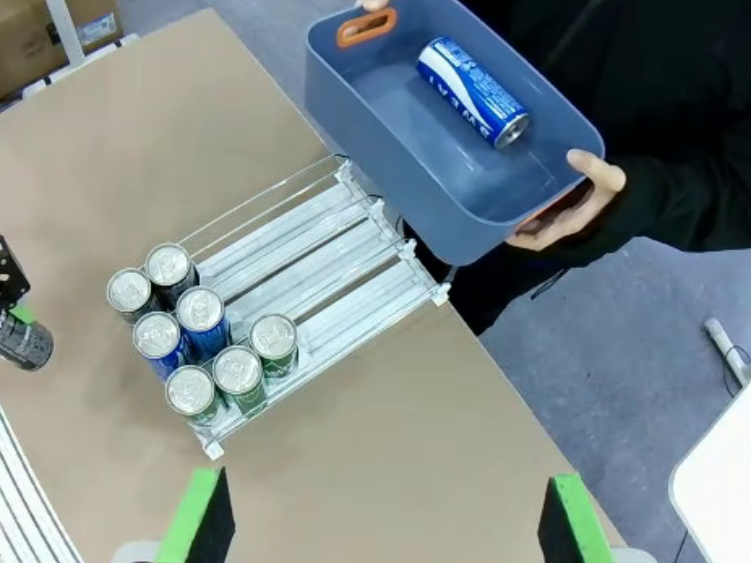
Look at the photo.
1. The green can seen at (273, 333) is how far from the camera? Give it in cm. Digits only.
61
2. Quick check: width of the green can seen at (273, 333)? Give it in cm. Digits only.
5
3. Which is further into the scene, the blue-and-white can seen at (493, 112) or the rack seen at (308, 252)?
rack
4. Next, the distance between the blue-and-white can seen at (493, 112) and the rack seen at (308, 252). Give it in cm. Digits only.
33
